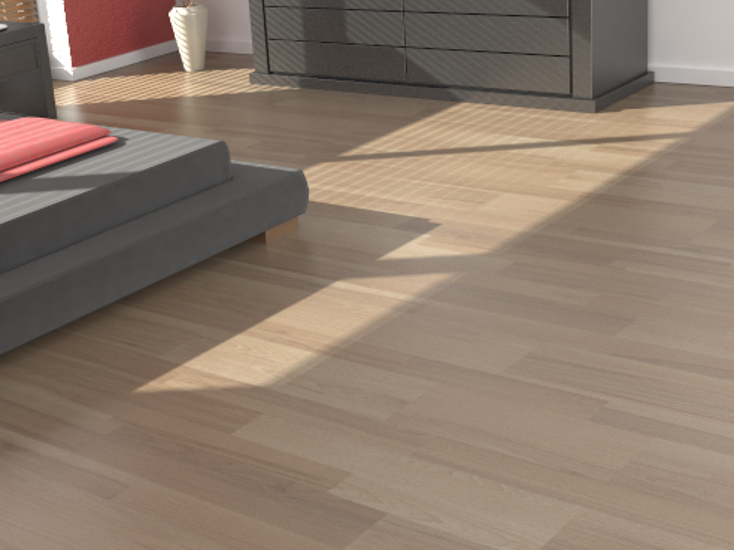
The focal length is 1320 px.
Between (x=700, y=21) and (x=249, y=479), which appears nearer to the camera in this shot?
(x=249, y=479)

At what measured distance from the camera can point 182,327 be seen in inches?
134

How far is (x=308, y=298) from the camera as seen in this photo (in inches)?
139

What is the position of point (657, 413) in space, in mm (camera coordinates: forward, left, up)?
(2820, -594, -285)

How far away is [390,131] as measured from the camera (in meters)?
5.15

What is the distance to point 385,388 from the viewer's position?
9.84 ft

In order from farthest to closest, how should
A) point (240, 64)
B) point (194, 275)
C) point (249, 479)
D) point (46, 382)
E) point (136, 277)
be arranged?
1. point (240, 64)
2. point (194, 275)
3. point (136, 277)
4. point (46, 382)
5. point (249, 479)

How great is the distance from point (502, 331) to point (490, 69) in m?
2.37

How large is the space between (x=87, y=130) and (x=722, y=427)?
7.03 ft

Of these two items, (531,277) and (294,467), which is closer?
(294,467)

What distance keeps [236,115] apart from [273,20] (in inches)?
25.3

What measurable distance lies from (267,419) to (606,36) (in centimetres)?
288

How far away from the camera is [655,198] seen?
4160 mm

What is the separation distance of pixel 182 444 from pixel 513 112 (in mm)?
2870

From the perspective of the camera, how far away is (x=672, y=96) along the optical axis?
5373 millimetres

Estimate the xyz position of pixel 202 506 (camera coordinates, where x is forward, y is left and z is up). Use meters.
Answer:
(2.55, 0.32, -0.45)

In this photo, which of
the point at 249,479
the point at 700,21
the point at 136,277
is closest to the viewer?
the point at 249,479

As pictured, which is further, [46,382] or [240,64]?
[240,64]

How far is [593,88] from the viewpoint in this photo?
520 cm

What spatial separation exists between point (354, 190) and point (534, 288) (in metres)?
1.09

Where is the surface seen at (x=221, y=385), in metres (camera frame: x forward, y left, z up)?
(3.06, 0.34, -0.26)

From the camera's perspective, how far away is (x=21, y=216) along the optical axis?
3351 mm

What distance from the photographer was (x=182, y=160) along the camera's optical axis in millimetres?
3813
